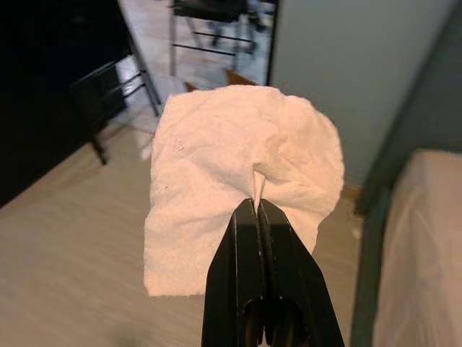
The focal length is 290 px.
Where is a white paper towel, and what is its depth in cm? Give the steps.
Pixel: (233, 144)
Edge pixels: (151, 190), (340, 190)
Apparent span = 340 - 151 = 189 px
Actual span ~ 8.8 cm
Depth = focal length * actual span / apparent span = 290 * 8.8 / 189 = 13.5 cm
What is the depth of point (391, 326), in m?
0.62
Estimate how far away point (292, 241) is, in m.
0.08
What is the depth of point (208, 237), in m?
0.12
